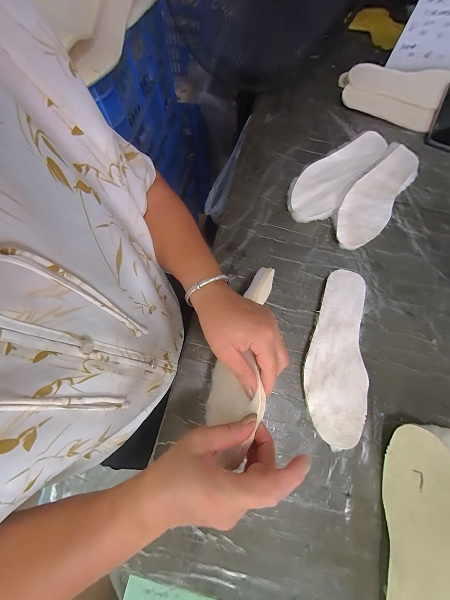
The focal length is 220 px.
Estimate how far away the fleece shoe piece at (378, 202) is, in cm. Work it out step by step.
Edge pixels: (407, 148), (341, 247)
Real size ≈ 24.5 cm
Apparent size = √((407 − 341)² + (247 − 148)²) = 119 px
Depth = focal length × real size / apparent size = 220 × 24.5 / 119 = 45.3 cm
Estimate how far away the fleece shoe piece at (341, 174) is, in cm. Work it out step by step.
Edge pixels: (379, 133), (293, 219)
Real size ≈ 25.5 cm
Apparent size = √((379 − 293)² + (219 − 133)²) = 122 px
Depth = focal length × real size / apparent size = 220 × 25.5 / 122 = 46.0 cm
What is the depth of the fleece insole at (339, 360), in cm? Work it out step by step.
Edge pixels: (335, 270), (335, 452)
Real size ≈ 30.1 cm
Apparent size = 452 − 270 = 182 px
Depth = focal length × real size / apparent size = 220 × 30.1 / 182 = 36.4 cm
